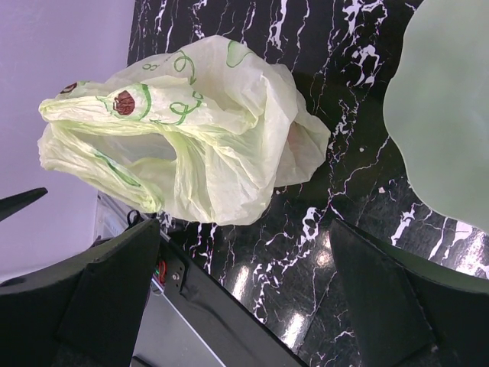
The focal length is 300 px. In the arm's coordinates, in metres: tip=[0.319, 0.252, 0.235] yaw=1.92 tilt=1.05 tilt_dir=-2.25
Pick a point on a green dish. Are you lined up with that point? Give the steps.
Green dish: pixel (451, 115)
Spot straight below the gripper: (387, 198)
Gap right in the image ≈ 0.060 m
Gap up in the image ≈ 0.074 m
Image right, in the arm's axes = (cos(yaw), sin(yaw)) = (cos(1.92), sin(1.92)) = (-0.342, 0.940)
Image up, in the arm's axes = (-sin(yaw), cos(yaw)) = (-0.940, -0.342)
Move = gap right × image right + gap up × image up = 0.060 × (-0.342, 0.940) + 0.074 × (-0.940, -0.342) = (-0.090, 0.031) m
New position = tip + move = (0.319, 0.252) + (-0.090, 0.031) = (0.229, 0.283) m
Distance to move = √((-0.090)² + 0.031²) = 0.095 m
Lined up (within 0.02 m)? 0.095 ≥ 0.02, so no
